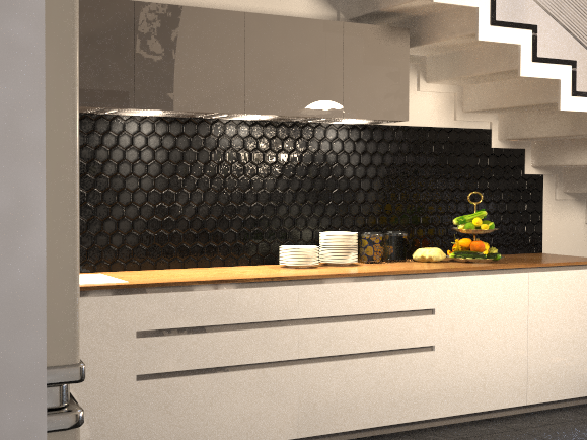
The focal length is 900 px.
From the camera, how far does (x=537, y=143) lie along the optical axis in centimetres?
603

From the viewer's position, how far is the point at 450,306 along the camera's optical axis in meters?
5.04

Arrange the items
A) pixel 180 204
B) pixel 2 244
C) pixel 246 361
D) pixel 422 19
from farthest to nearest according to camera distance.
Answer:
pixel 422 19 > pixel 180 204 > pixel 246 361 > pixel 2 244

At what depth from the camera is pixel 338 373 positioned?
4.68 meters

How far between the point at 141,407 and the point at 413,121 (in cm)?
254

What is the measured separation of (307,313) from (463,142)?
187 centimetres

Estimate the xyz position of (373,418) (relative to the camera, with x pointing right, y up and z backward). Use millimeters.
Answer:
(425, -1055, -4805)

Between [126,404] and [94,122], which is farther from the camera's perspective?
[94,122]

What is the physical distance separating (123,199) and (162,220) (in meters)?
0.25

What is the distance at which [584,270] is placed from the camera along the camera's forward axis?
18.2 feet

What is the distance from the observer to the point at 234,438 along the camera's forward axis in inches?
173

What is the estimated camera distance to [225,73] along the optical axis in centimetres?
458

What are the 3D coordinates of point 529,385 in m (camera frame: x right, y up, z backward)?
(1.39, -0.97, -5.35)

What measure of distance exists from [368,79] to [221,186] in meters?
1.01

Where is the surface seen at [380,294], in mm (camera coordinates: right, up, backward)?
(462, -396, -4798)

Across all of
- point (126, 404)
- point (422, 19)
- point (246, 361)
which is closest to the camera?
point (126, 404)

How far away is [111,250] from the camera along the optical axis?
15.3ft

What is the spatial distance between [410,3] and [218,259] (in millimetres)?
1734

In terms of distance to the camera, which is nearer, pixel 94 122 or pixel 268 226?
pixel 94 122

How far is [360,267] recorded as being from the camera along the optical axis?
5045 millimetres

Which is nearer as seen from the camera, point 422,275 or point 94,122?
point 94,122

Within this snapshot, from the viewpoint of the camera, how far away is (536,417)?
5.29 meters

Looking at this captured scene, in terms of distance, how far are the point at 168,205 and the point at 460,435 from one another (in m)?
2.00
